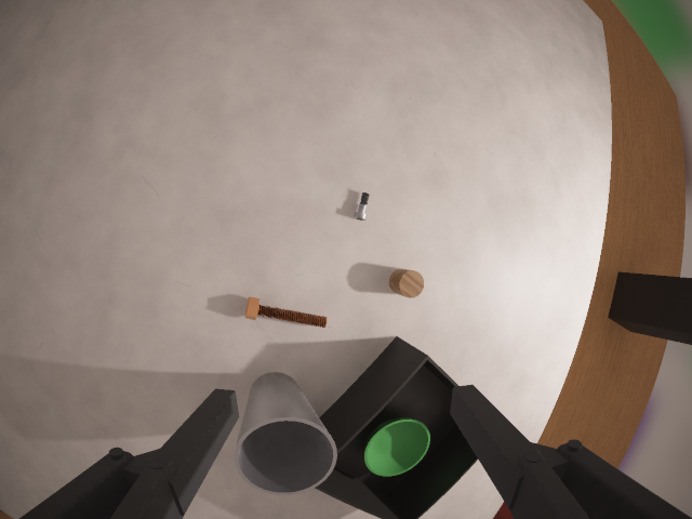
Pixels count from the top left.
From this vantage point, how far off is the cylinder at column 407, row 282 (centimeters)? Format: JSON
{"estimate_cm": 31.6}
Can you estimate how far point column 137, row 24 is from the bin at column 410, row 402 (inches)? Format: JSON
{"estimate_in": 22.0}
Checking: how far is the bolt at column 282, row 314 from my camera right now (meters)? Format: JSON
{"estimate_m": 0.298}
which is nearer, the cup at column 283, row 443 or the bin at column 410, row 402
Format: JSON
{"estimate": "cup"}
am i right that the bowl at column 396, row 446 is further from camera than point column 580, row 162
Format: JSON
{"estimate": false}
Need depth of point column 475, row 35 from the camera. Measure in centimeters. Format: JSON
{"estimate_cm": 36.5}
